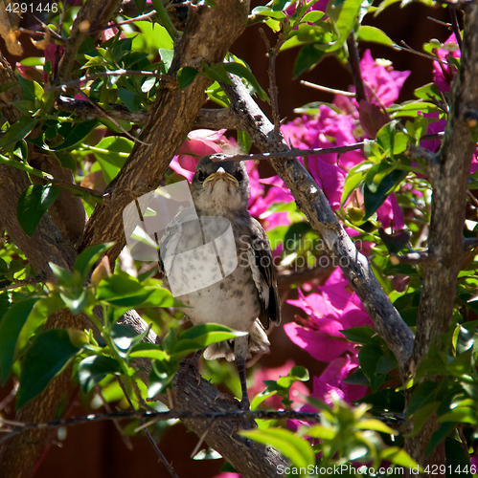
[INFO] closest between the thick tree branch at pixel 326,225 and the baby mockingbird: thick tree branch
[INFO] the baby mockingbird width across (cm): 7.5
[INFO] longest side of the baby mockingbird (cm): 17.3
